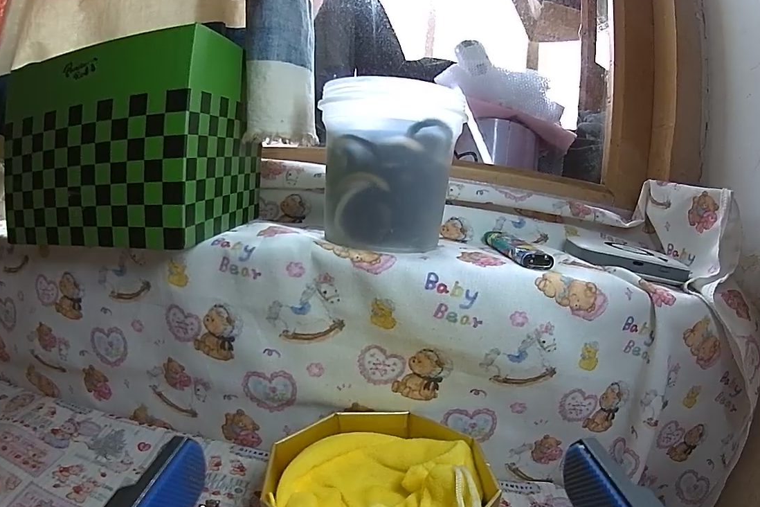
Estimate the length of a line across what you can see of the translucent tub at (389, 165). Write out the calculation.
True size ≈ 7.6 cm
Opposite edges: (326, 159), (450, 170)
Size in pixels = sqrt((450 - 326)^2 + (170 - 159)^2) = 124 px
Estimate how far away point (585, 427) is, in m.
0.256
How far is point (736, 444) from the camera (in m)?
0.228
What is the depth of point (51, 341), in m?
0.262
